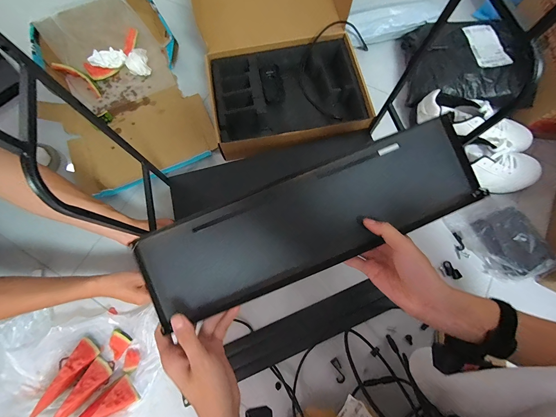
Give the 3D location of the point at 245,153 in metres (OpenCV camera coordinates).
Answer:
(-0.076, -0.129, 0.596)

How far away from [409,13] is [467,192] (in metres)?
0.571

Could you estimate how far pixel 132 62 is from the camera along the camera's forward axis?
696 mm

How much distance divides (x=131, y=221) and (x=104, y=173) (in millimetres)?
227

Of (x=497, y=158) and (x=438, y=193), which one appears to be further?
(x=497, y=158)

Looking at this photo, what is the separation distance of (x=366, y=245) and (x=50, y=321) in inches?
25.34

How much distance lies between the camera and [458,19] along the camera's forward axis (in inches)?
27.86

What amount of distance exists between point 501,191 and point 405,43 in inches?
17.94

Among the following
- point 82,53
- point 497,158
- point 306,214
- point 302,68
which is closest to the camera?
point 306,214

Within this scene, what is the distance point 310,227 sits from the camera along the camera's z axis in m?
0.371

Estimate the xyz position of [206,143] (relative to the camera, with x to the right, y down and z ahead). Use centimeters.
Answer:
(-18.7, -17.0, 66.5)

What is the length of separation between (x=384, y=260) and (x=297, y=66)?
536 mm

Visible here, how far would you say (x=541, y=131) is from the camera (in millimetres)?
651

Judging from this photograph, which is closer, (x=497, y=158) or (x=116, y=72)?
(x=497, y=158)

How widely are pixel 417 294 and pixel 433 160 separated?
202mm

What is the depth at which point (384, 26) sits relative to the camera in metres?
0.678

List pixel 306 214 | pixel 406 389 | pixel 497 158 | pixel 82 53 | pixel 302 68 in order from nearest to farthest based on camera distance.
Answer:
pixel 306 214, pixel 406 389, pixel 497 158, pixel 302 68, pixel 82 53

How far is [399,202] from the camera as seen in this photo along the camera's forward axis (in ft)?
1.226

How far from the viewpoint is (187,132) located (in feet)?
2.180

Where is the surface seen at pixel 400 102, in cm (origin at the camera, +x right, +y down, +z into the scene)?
(31.1, -27.0, 65.9)

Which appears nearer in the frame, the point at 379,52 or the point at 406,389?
the point at 406,389

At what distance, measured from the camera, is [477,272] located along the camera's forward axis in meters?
0.563

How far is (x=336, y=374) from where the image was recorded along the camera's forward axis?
1.683 ft
